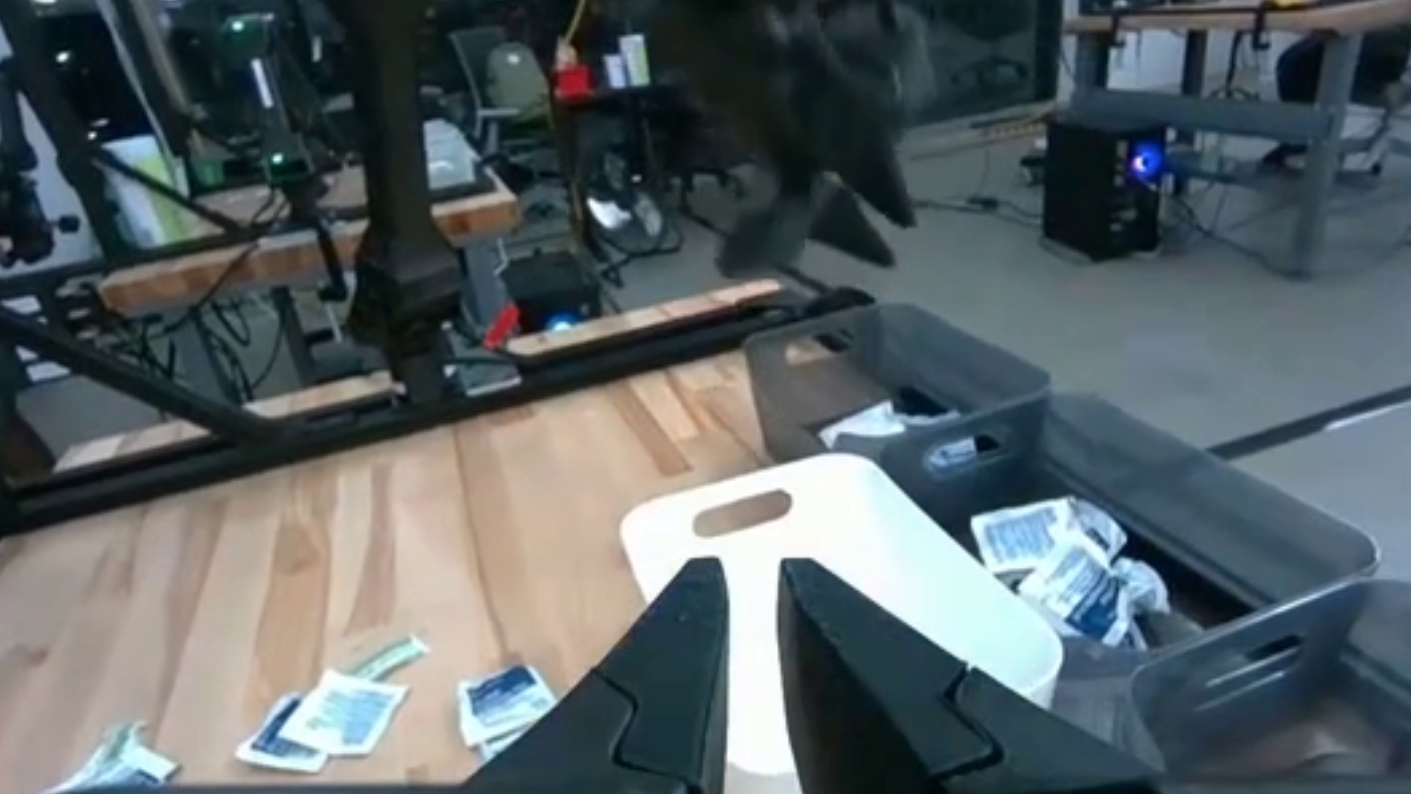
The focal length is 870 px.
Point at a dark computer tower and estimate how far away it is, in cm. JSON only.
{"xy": [1106, 154], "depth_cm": 301.7}
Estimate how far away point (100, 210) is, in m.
1.685
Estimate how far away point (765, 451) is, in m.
0.652
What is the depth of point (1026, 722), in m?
0.065
